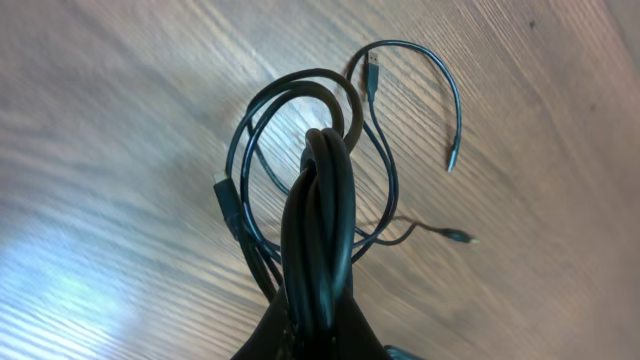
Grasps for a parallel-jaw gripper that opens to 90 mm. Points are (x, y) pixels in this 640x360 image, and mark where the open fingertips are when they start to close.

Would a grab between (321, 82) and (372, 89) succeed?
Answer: No

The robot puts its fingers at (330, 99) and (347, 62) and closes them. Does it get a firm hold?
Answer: Yes

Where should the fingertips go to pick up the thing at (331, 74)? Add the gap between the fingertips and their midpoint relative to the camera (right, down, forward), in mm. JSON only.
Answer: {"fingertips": [[327, 90], [345, 69]], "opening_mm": 27, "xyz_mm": [15, -98, 318]}

